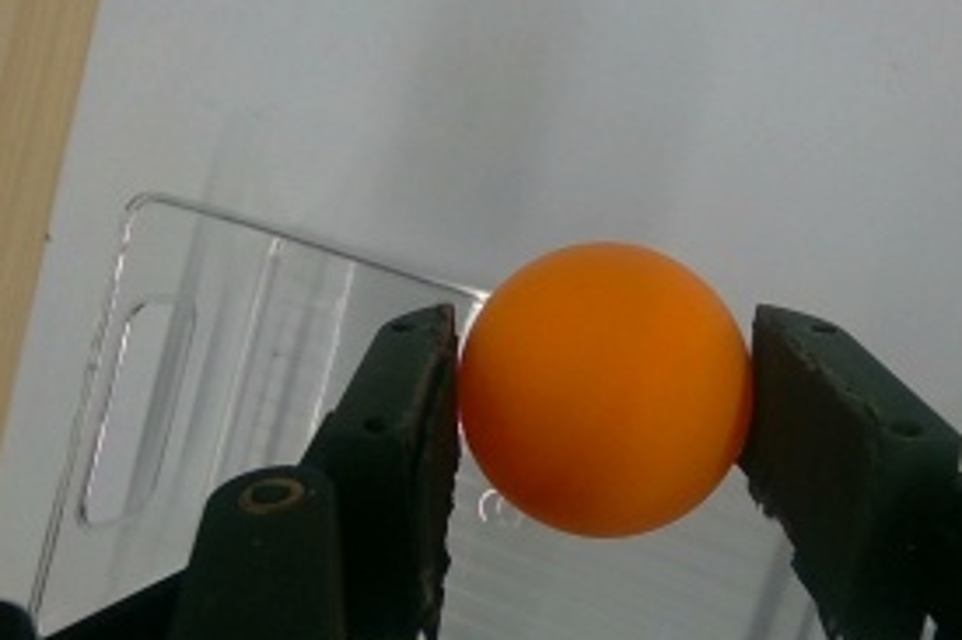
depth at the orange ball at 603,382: 0.084 m.
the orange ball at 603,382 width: 0.035 m.
